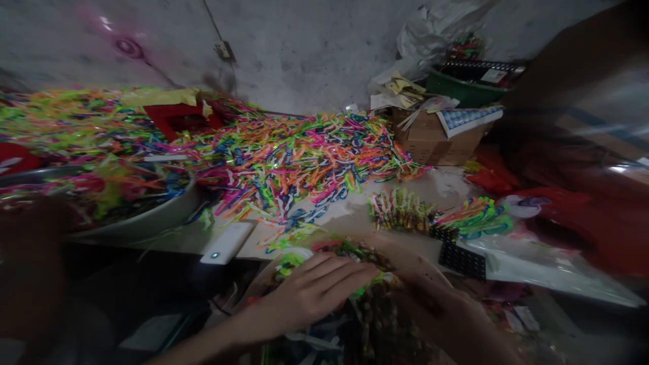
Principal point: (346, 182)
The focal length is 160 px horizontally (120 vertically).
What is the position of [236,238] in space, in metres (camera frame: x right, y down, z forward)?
(-0.323, 0.218, 0.469)

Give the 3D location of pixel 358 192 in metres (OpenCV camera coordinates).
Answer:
(0.056, 0.056, 0.703)

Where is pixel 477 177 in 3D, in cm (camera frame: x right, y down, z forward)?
(63.7, -3.6, 77.3)

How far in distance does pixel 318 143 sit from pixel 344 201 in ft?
1.27

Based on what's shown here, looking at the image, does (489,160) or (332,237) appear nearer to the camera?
(332,237)

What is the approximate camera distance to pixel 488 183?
727 mm

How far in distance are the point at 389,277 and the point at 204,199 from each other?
29.26 inches

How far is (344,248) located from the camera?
0.37 m

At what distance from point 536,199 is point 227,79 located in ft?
5.78

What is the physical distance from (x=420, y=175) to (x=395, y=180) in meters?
0.13

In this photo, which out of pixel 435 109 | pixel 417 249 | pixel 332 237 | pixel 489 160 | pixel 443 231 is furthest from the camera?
pixel 489 160

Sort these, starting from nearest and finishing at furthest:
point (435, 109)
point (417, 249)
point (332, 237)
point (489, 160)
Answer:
point (332, 237), point (417, 249), point (435, 109), point (489, 160)

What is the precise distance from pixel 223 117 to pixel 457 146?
1385mm

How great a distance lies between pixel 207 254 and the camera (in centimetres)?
43.6

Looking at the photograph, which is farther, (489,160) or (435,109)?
(489,160)

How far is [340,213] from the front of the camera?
59.0 cm

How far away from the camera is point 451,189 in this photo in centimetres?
75.5

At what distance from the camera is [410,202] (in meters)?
0.57

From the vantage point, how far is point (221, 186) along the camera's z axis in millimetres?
653

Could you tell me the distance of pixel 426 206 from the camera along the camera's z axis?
2.084ft

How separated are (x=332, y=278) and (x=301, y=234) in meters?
0.38

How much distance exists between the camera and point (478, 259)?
1.546 feet
